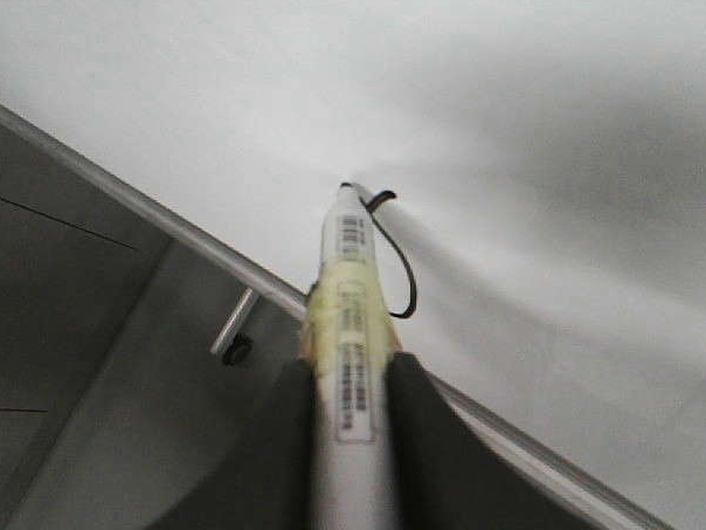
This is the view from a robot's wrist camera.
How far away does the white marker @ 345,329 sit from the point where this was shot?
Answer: Around 11.3 centimetres
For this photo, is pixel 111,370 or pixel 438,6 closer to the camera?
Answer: Pixel 438,6
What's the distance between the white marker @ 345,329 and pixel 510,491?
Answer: Around 4.9 centimetres
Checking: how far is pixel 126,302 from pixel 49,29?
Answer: Around 119.4 centimetres
